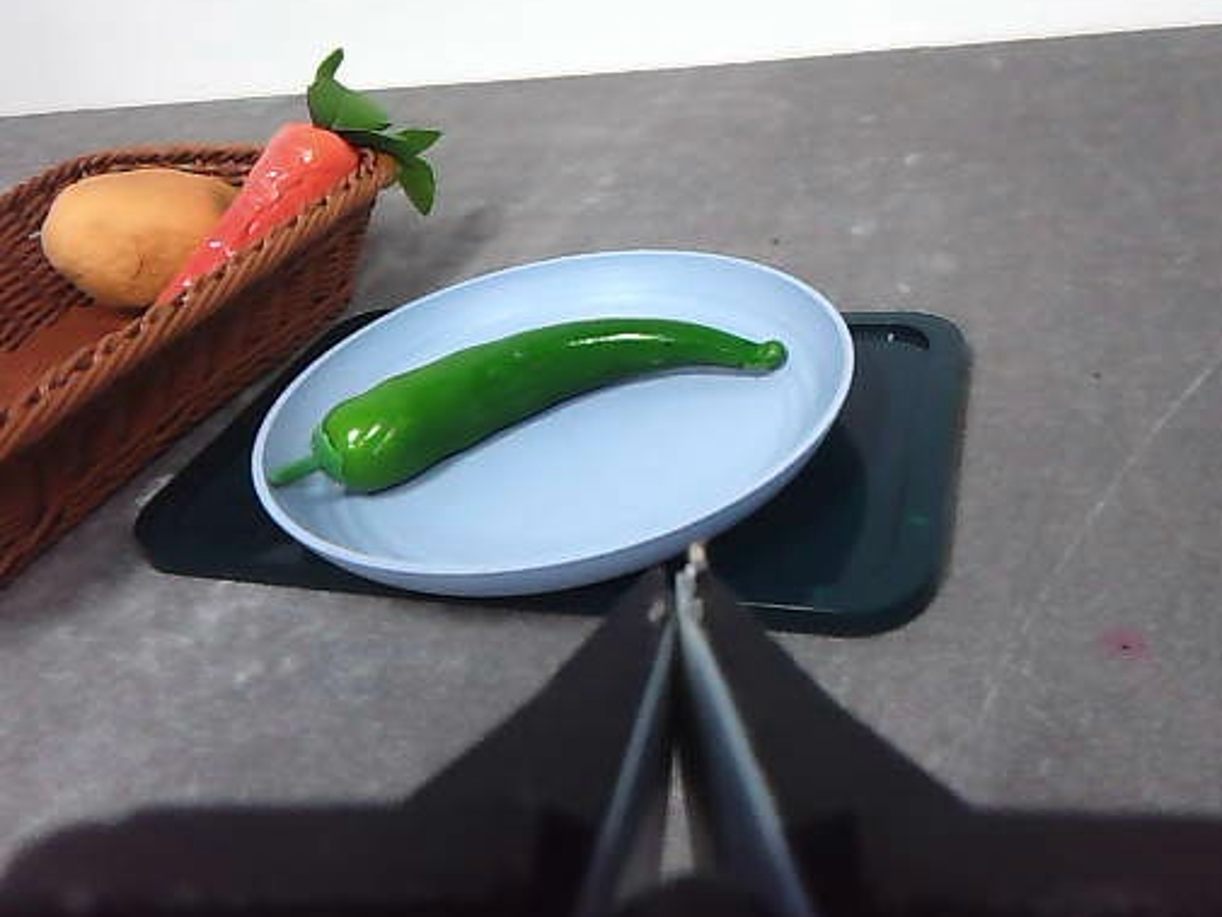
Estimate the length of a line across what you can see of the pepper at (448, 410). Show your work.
Physical span ≈ 14.6 cm
Edge pixels: (305, 455), (714, 329)
Span in pixels = √((714 - 305)² + (455 - 329)²) = 428 px
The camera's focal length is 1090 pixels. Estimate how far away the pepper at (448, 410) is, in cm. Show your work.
Distance from the camera = focal length × physical span / span in pixels = 1090 × 14.6 / 428 = 37.2 cm
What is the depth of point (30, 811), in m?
0.280
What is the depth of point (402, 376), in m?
0.371
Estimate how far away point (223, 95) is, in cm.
83.6
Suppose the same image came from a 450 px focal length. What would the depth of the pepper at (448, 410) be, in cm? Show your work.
Distance from the camera = focal length × physical span / span in pixels = 450 × 14.6 / 428 = 15.4 cm
